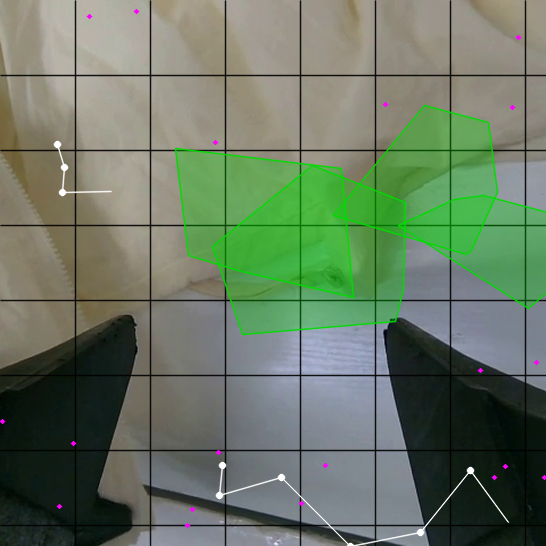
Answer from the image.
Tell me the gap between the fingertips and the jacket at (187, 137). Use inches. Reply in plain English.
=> Roughly 5.4 inches.
